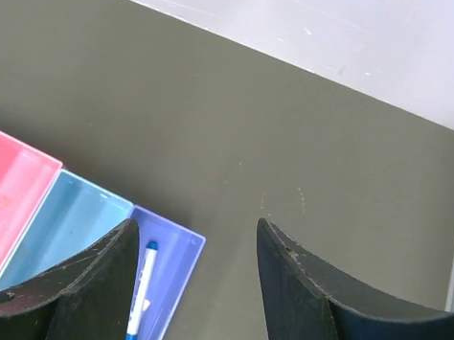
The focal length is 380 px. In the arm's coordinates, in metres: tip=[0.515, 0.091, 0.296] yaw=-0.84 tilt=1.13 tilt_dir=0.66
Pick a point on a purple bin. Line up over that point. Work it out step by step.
Purple bin: at (180, 244)
Where the gripper would land: (161, 256)
Error right in the picture ≈ 0.021 m
Error up in the picture ≈ 0.012 m
Picture right, in the arm's axes = (cos(yaw), sin(yaw)) = (cos(-0.84), sin(-0.84)) = (0.667, -0.745)
Picture up, in the arm's axes = (-sin(yaw), cos(yaw)) = (0.745, 0.667)
Move = error right * picture right + error up * picture up = 0.021 * (0.667, -0.745) + 0.012 * (0.745, 0.667) = (0.023, -0.008) m
New position = tip + move = (0.515, 0.091) + (0.023, -0.008) = (0.538, 0.083) m
Length of the move = sqrt(0.023^2 + (-0.008)^2) = 0.024 m
Lined up before the move (within 0.02 m)? 0.024 >= 0.02, so no
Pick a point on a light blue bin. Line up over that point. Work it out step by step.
Light blue bin: at (78, 211)
Where the gripper would land: (161, 256)
Error right in the picture ≈ -0.090 m
Error up in the picture ≈ 0.046 m
Picture right, in the arm's axes = (cos(yaw), sin(yaw)) = (cos(-0.84), sin(-0.84)) = (0.667, -0.745)
Picture up, in the arm's axes = (-sin(yaw), cos(yaw)) = (0.745, 0.667)
Move = error right * picture right + error up * picture up = -0.090 * (0.667, -0.745) + 0.046 * (0.745, 0.667) = (-0.026, 0.098) m
New position = tip + move = (0.515, 0.091) + (-0.026, 0.098) = (0.489, 0.189) m
Length of the move = sqrt((-0.026)^2 + 0.098^2) = 0.101 m
Lined up before the move (within 0.02 m)? 0.101 >= 0.02, so no
